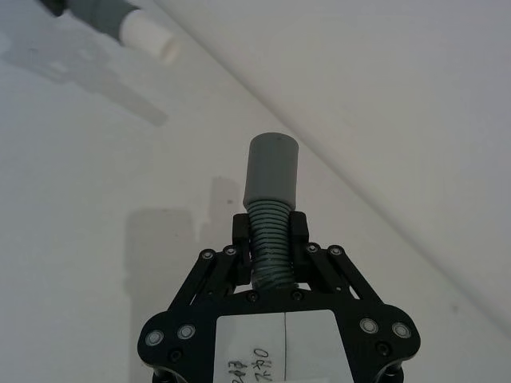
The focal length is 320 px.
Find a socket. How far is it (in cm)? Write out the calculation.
Position in the image: (273, 169)
Opposite edges: (247, 169), (297, 172)
Apparent size = sqrt((297 - 247)^2 + (172 - 169)^2) = 50 px
True size: about 2.9 cm
Depth = focal length * true size / apparent size = 320 * 2.9 / 50 = 18.6 cm
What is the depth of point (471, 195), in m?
0.32
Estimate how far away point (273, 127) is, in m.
0.34
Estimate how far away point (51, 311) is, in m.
0.18
